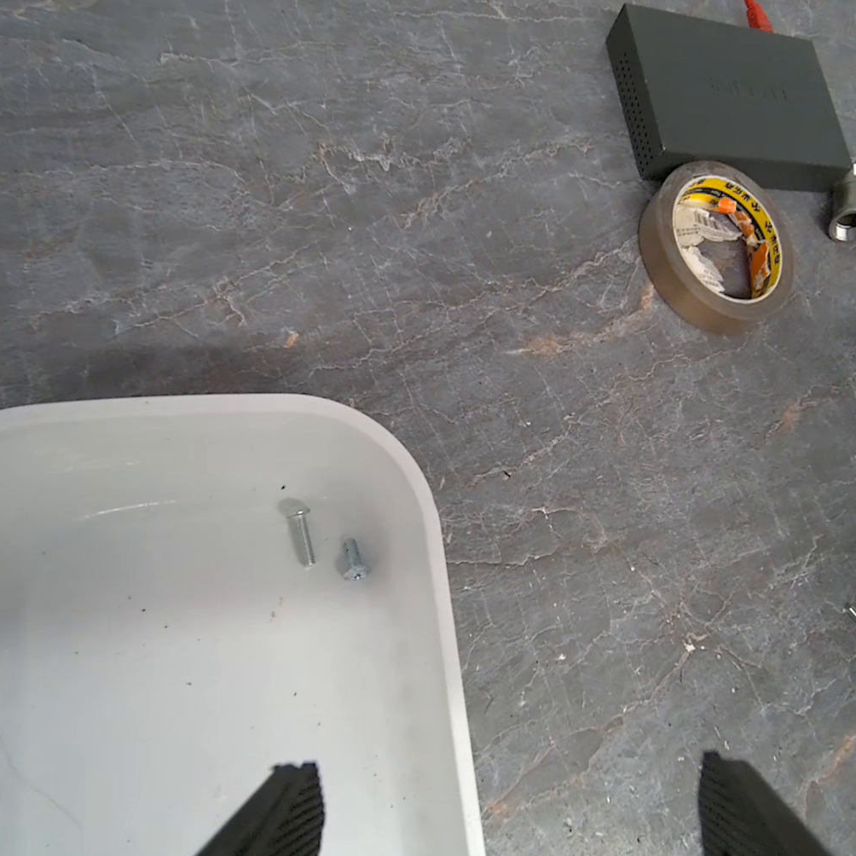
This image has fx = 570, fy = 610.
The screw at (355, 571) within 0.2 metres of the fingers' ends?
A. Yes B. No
A
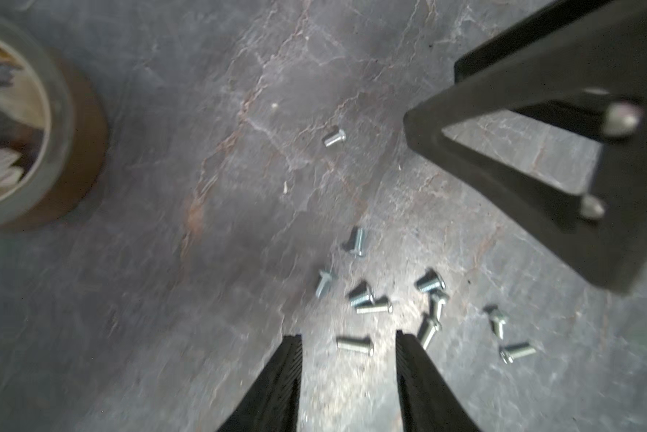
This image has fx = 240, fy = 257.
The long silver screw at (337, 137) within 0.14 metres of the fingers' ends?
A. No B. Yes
B
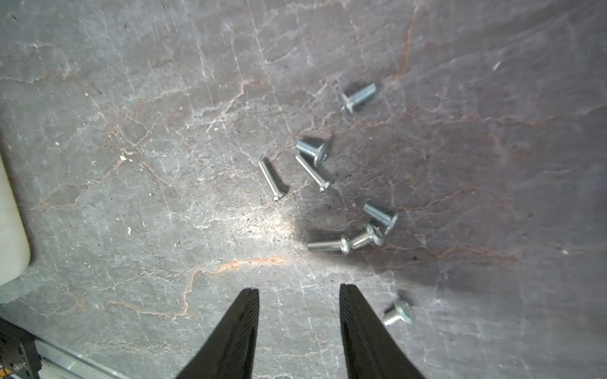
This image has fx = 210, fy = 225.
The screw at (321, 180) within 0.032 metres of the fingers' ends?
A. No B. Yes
A
